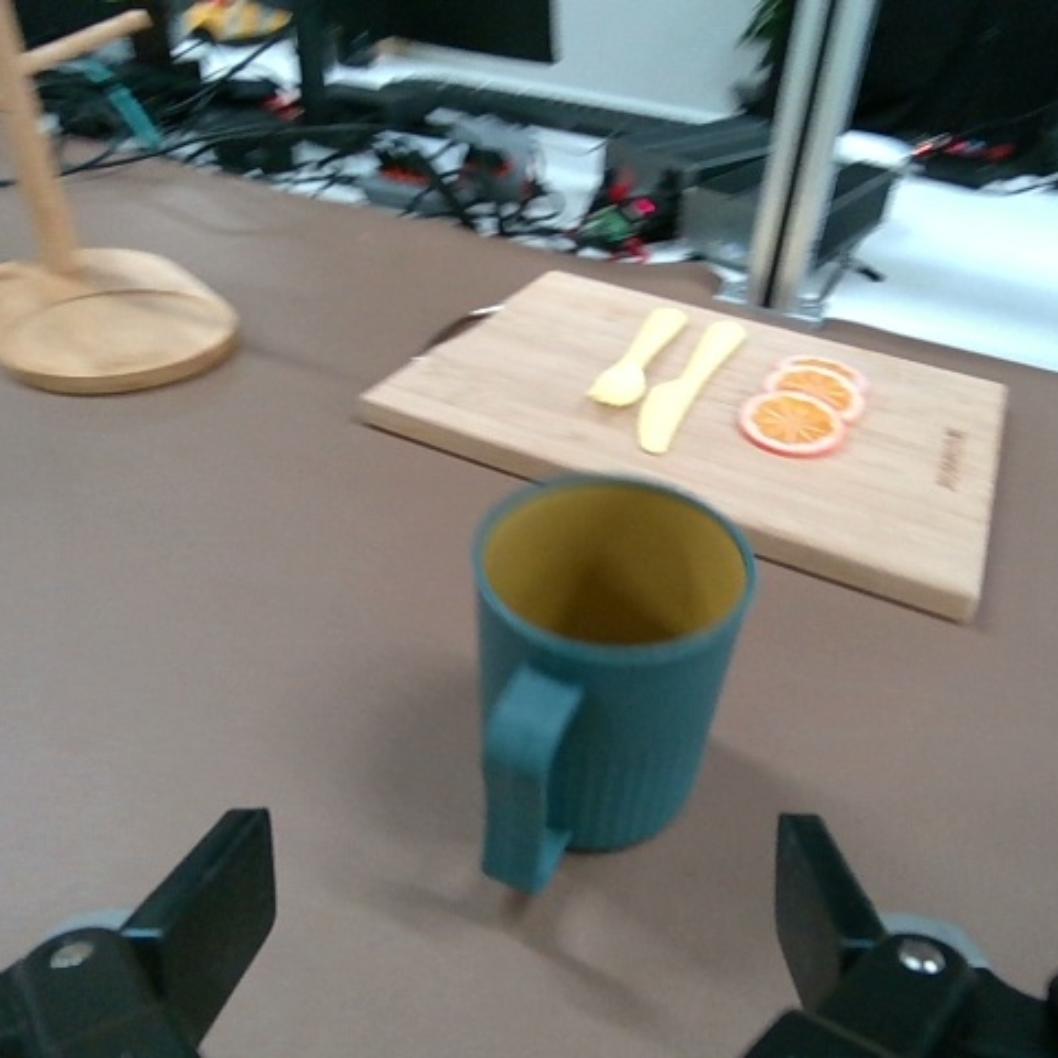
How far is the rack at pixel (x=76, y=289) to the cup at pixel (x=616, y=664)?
52.6 centimeters

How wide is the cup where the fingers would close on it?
7.2 centimeters

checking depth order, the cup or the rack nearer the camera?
The cup

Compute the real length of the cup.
12.1 centimeters

